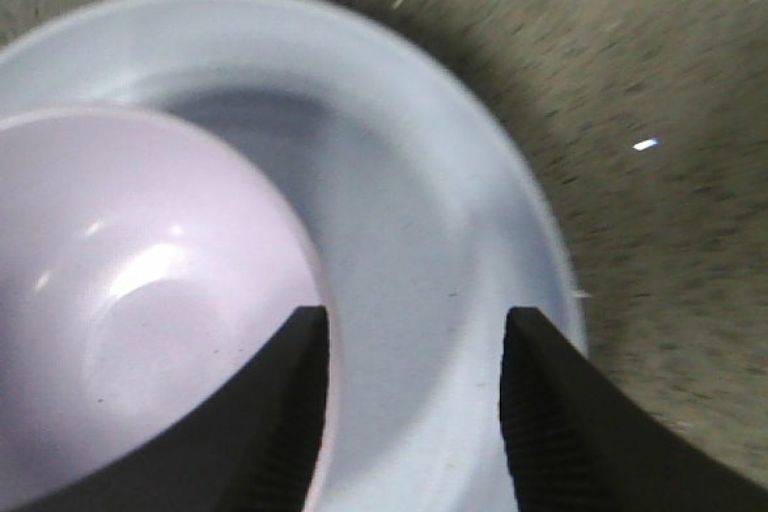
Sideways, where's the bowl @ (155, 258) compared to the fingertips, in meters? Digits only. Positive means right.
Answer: -0.079
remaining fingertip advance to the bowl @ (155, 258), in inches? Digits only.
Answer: 3.0
